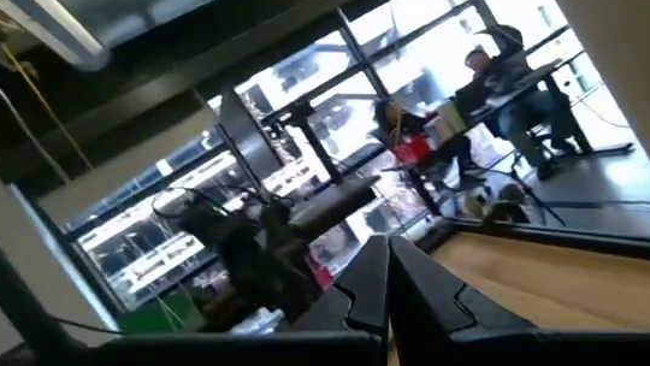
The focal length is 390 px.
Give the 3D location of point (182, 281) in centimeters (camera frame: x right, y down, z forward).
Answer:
(-122.0, 84.7, 346.1)

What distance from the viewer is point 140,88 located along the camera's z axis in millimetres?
3367

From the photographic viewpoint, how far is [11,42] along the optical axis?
2.895m

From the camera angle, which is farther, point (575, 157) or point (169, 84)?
point (169, 84)

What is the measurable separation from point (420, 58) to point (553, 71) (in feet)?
4.069

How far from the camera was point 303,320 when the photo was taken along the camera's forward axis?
61mm

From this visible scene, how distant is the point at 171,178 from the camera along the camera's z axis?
136.37 inches

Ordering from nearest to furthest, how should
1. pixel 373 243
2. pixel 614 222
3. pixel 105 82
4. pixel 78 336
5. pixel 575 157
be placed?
pixel 373 243 < pixel 78 336 < pixel 614 222 < pixel 575 157 < pixel 105 82

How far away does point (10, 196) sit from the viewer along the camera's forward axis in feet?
10.279

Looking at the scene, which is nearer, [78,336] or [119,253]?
[78,336]

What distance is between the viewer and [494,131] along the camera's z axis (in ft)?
10.310

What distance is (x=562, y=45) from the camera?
3276 mm

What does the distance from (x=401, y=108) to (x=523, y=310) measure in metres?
3.124

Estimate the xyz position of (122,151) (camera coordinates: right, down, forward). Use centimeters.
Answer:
(-168.7, -26.6, 339.8)

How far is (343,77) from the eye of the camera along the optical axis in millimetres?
3726

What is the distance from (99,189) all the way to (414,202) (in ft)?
8.618

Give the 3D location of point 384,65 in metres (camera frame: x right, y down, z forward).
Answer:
(0.580, -1.129, 3.731)

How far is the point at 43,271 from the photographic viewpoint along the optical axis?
306.8 cm

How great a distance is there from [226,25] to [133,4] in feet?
2.708

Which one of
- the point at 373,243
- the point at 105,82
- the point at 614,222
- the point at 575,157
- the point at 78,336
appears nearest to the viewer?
the point at 373,243

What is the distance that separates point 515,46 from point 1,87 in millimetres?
4181

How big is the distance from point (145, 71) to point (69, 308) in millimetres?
1940
